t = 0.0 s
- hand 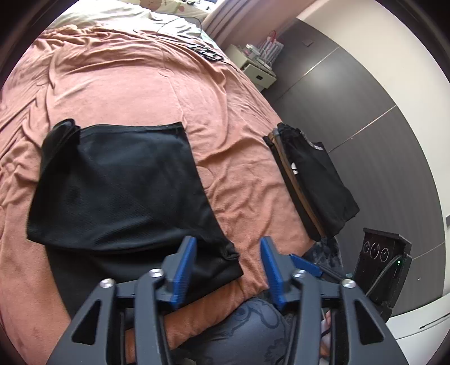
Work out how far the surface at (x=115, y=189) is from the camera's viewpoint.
20.2 centimeters
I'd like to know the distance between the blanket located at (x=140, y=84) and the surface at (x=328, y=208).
57.5 centimeters
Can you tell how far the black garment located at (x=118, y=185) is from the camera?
20.6 centimeters
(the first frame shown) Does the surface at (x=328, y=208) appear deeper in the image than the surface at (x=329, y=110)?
no
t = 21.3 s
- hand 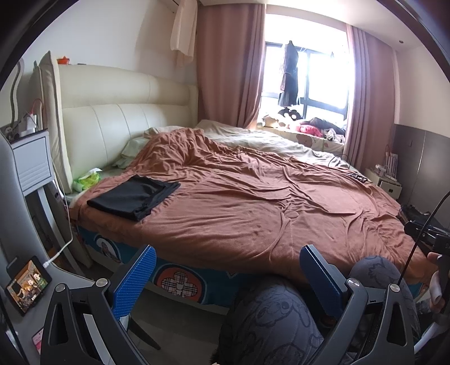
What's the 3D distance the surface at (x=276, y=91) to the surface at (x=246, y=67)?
75.9 centimeters
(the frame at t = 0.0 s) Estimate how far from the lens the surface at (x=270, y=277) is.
9.0 centimeters
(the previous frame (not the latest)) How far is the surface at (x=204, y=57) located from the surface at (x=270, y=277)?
69.7 centimeters
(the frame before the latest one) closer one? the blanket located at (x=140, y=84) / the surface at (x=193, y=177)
the surface at (x=193, y=177)
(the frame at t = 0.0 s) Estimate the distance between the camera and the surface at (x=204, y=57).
48.9 centimeters
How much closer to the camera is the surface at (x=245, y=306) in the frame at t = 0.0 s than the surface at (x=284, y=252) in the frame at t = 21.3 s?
13.1 centimeters
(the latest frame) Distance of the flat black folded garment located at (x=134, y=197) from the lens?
53.7 centimeters
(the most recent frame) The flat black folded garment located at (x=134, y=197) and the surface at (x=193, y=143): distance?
60.1 centimeters
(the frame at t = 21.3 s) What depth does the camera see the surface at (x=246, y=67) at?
147.6 centimeters
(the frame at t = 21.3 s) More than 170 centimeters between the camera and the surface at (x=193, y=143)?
no
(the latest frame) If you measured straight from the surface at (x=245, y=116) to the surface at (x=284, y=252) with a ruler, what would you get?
166.9 centimeters
